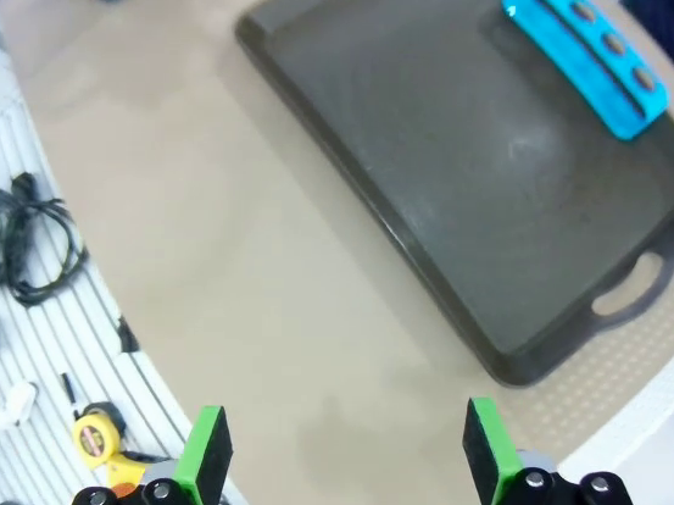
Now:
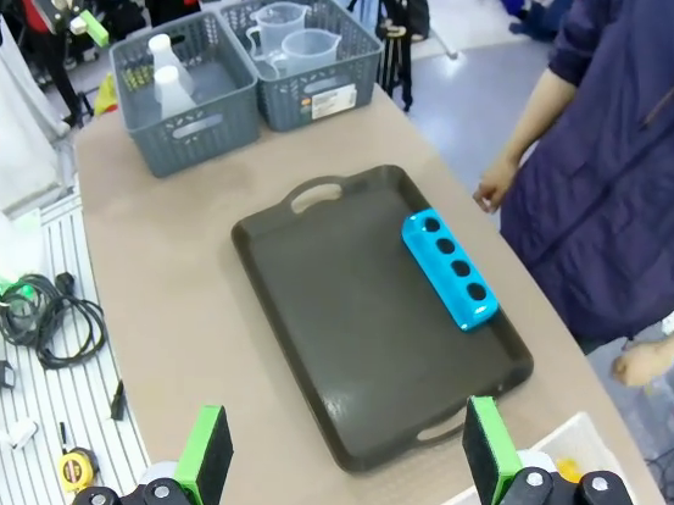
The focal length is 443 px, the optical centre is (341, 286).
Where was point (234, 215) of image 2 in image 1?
[233, 13]
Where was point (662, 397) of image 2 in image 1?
out of view
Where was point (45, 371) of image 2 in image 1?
[28, 310]
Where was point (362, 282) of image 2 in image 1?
[462, 73]
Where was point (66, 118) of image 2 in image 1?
hidden
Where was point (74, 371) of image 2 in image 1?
[62, 299]
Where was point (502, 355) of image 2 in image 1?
[672, 172]
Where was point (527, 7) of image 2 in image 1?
out of view
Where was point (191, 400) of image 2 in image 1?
[228, 312]
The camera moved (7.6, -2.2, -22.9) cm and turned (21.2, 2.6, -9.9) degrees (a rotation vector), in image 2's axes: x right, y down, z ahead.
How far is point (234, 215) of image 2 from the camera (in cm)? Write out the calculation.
In image 1: (233, 13)
Lens distortion: too large to triangulate
Estimated depth ≈ 66.9 cm
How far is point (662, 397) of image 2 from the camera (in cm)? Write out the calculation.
In image 1: out of view, so can't triangulate
Estimated depth ≈ 138.5 cm
